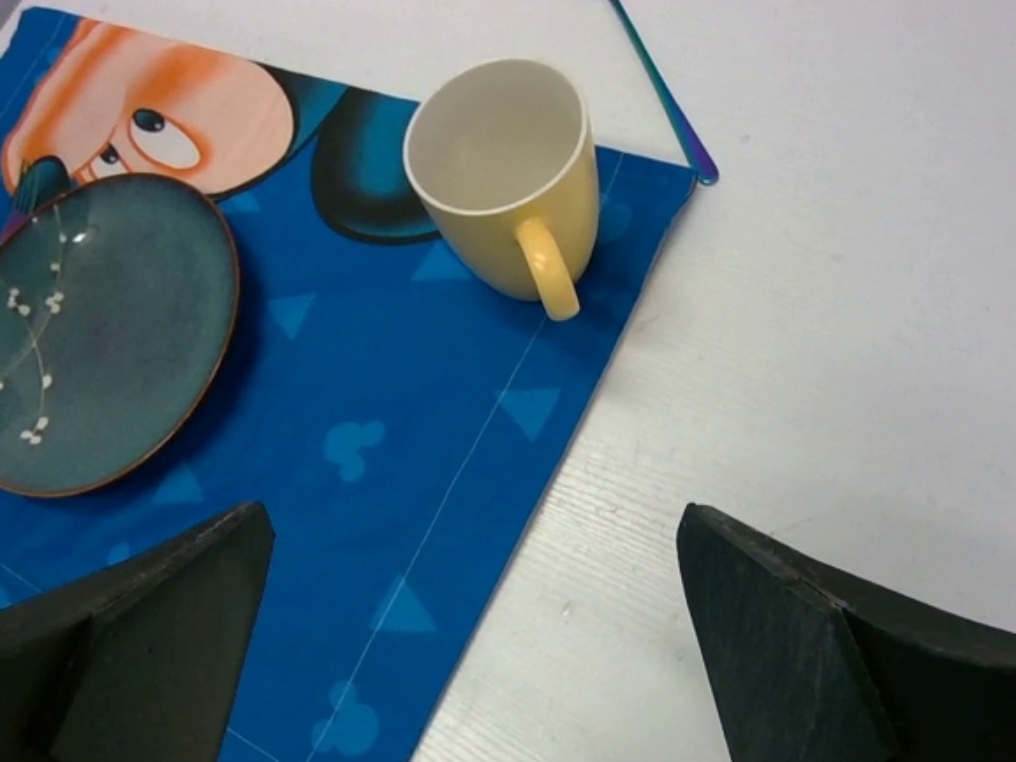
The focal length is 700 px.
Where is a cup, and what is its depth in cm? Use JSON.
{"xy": [500, 157], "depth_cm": 33.9}
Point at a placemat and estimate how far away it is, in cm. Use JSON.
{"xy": [395, 405], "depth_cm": 37.1}
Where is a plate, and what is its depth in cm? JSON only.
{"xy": [94, 326], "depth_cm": 44.3}
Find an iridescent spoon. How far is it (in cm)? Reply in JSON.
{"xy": [696, 153], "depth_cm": 37.3}
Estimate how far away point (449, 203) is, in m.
0.32
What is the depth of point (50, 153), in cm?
51.0
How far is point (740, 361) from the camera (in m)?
0.33
